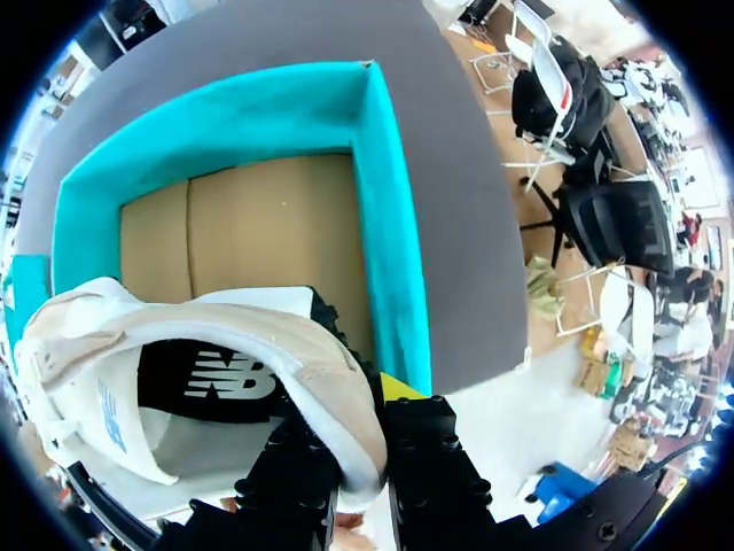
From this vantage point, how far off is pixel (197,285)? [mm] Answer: 236 mm
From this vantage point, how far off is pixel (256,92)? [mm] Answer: 133 mm
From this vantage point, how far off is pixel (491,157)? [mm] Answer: 299 mm
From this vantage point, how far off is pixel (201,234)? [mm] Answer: 236 mm
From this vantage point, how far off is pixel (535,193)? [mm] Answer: 1177 mm
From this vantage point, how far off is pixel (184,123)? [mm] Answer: 134 mm
